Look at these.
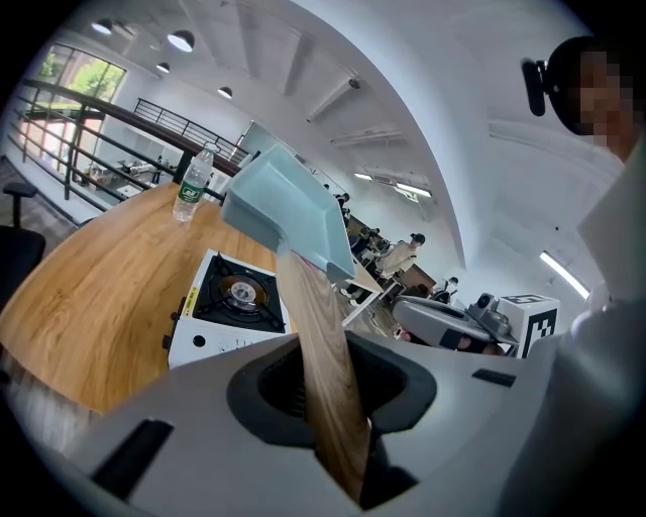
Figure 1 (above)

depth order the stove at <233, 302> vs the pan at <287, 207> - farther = the stove
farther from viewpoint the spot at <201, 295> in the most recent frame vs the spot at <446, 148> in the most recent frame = the spot at <446, 148> in the most recent frame
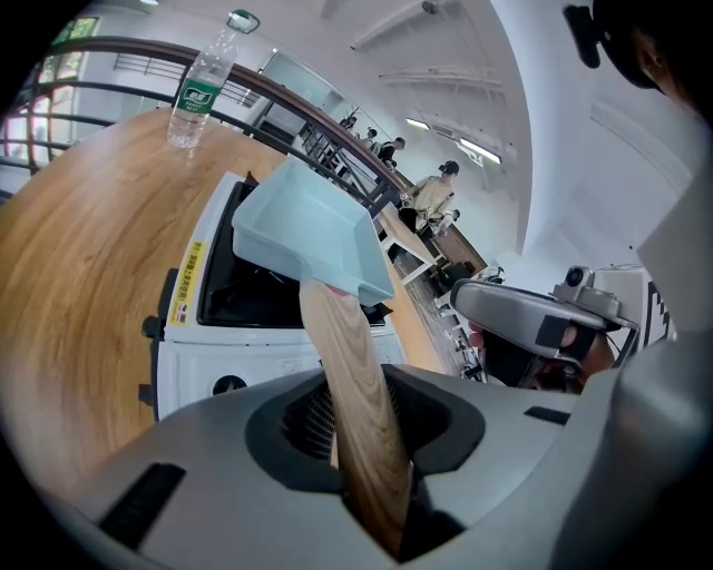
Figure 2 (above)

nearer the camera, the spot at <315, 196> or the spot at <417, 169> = the spot at <315, 196>
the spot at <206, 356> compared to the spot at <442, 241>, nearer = the spot at <206, 356>
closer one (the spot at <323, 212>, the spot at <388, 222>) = the spot at <323, 212>
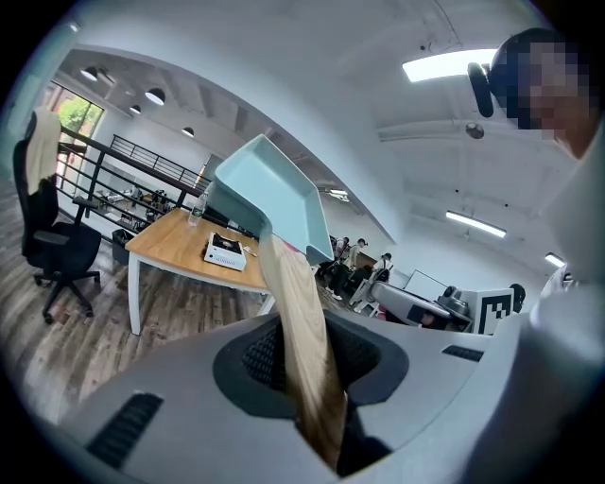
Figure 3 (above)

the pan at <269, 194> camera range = 8 inches
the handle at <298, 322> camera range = 3 inches
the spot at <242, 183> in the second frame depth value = 8 inches
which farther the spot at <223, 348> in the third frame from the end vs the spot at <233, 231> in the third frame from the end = the spot at <233, 231> in the third frame from the end
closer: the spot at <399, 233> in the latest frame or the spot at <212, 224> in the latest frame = the spot at <212, 224> in the latest frame
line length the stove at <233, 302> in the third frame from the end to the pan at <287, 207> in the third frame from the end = 10 inches
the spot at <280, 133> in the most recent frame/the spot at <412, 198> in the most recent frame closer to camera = the spot at <280, 133> in the most recent frame
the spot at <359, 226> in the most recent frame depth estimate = 197 inches
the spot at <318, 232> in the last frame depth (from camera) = 8 inches
